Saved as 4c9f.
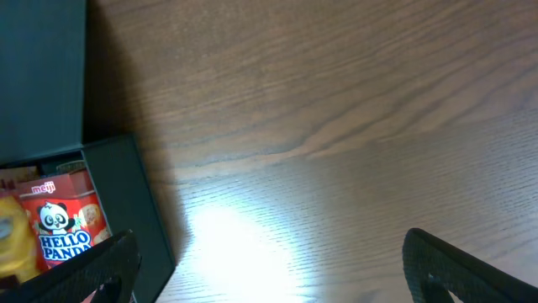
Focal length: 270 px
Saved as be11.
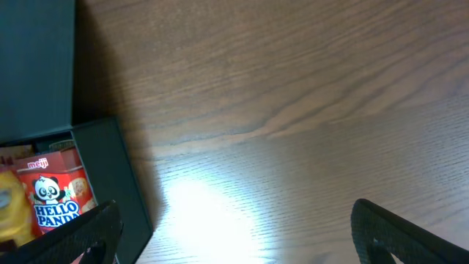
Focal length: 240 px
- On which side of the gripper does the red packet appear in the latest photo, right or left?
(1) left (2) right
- (1)
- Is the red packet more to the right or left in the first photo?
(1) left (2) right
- (1)
